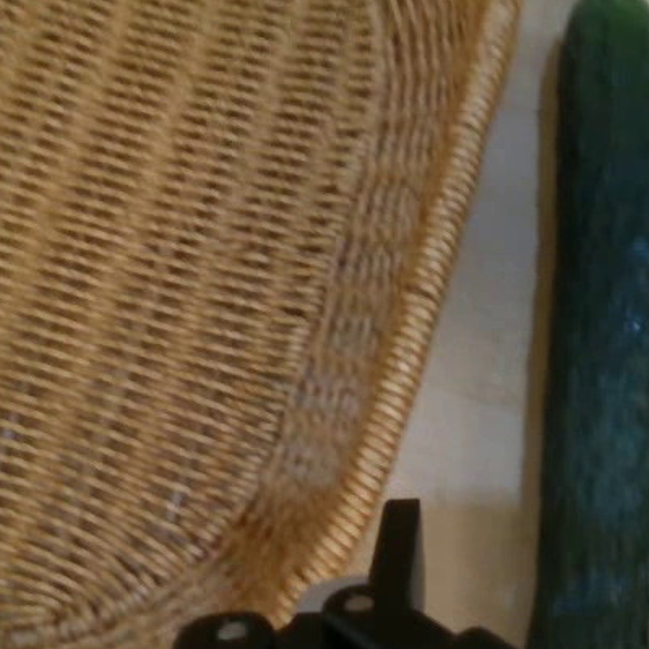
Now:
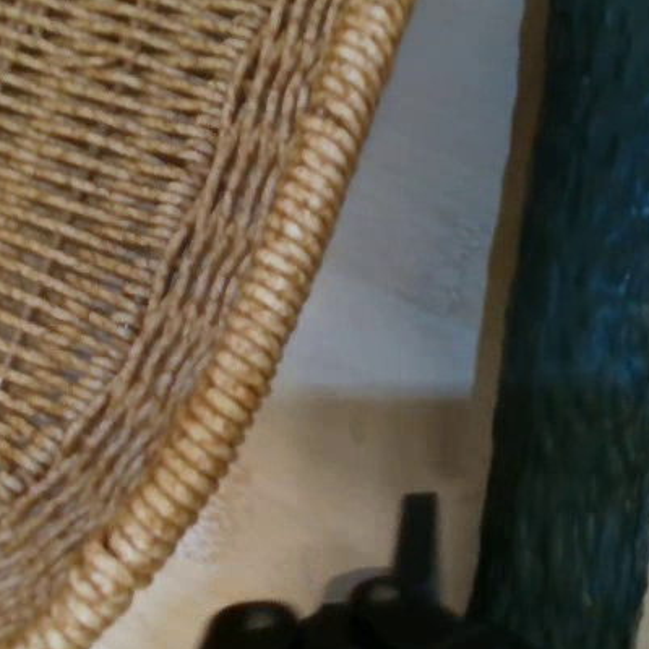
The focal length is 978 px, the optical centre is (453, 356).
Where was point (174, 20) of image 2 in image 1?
[289, 212]
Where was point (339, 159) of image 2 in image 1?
[428, 318]
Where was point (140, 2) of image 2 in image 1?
[264, 201]
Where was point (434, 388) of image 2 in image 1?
[494, 462]
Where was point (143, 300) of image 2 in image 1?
[281, 413]
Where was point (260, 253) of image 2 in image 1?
[381, 382]
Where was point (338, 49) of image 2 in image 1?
[421, 247]
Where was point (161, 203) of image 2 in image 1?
[289, 343]
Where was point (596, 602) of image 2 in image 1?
[623, 607]
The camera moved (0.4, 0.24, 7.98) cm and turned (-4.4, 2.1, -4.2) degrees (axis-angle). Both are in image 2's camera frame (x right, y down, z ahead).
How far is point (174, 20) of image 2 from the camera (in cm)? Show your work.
In image 1: (289, 212)
Lens distortion: small
Corrected for the turn = (289, 212) rotated by (4.4, -2.1, 4.2) degrees = (263, 120)
Parallax in y = 120 - 20 = 100 px
Pixels from centre = 120 - 356 = -236 px
Depth = (focal length · move down - pixels from centre · move ahead) / parallax = (978 · 0.24 - (-236) · 7.98) / 100 = (234.72 - (-1883.28)) / 100 = 2118 / 100 = 21.2 cm
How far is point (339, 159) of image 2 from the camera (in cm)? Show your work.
In image 1: (428, 318)
Lens distortion: small
Corrected for the turn = (428, 318) rotated by (4.4, -2.1, 4.2) degrees = (397, 239)
Parallax in y = 239 - 159 = 80 px
Pixels from centre = 239 - 356 = -117 px
Depth = (focal length · move down - pixels from centre · move ahead) / parallax = (978 · 0.24 - (-117) · 7.98) / 80 = (234.72 - (-933.66)) / 80 = 1168.38 / 80 = 14.6 cm
